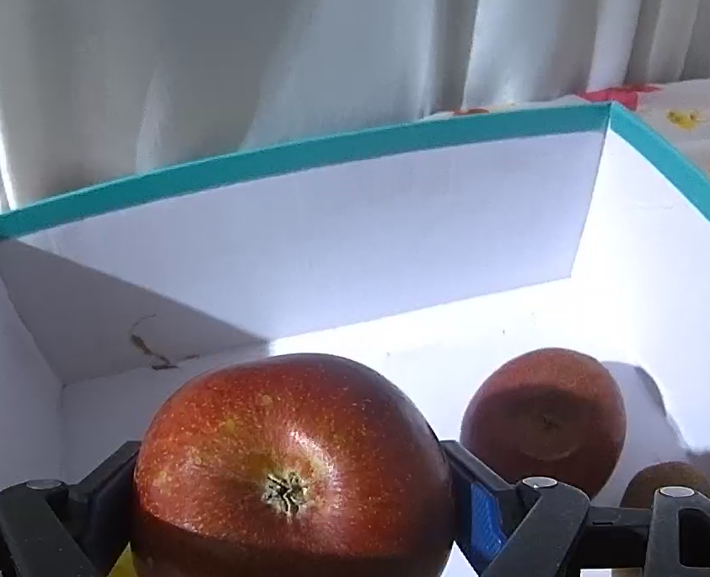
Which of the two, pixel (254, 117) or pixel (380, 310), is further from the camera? Pixel (254, 117)
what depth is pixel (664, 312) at Approx. 264 mm
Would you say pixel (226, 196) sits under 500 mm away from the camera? Yep
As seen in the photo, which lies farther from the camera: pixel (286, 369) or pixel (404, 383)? Pixel (404, 383)
